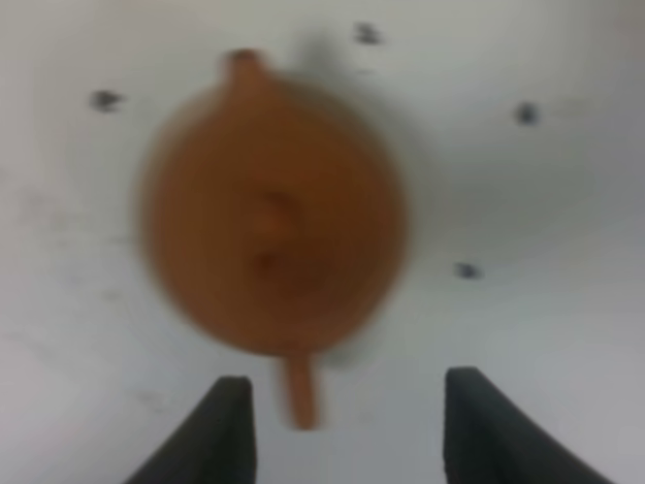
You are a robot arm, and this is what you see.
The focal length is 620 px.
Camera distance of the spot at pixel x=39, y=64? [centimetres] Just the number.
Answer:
24.4
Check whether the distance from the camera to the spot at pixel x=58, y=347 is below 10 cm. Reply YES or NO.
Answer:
NO
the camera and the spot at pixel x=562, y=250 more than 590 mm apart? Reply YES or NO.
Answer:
NO
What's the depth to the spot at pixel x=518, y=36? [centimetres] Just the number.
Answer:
25.4
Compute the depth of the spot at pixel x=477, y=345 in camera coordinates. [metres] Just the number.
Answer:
0.256
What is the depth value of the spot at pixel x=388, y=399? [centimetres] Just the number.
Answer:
25.5
